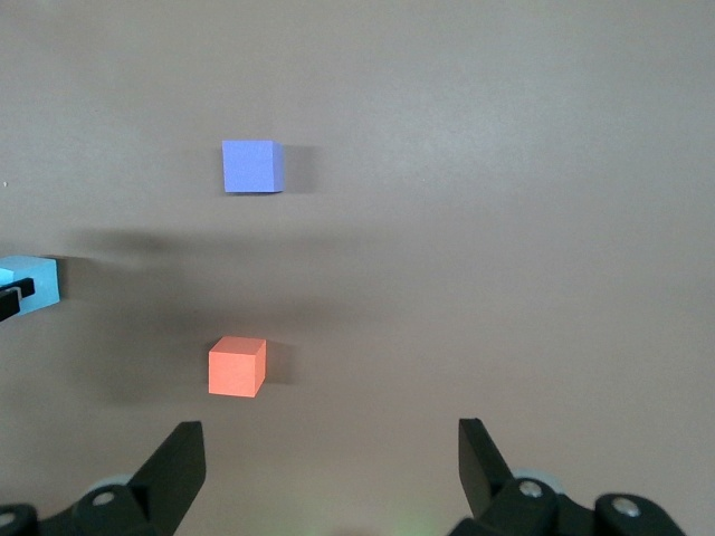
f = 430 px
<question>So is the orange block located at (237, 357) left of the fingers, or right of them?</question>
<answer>My answer: left.</answer>
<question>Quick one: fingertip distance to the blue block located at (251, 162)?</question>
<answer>The gap is 40.8 centimeters.</answer>
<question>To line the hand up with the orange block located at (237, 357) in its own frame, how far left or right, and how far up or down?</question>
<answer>Go 14.6 centimeters to the left and 10.1 centimeters down.</answer>
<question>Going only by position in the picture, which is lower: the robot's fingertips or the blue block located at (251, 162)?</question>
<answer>In the picture, the robot's fingertips appear lower than the blue block located at (251, 162).</answer>
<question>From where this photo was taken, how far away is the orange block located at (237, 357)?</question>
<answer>56.3 centimeters from the camera.</answer>
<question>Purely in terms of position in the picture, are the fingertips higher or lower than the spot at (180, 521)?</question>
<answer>The fingertips are higher in the picture.</answer>
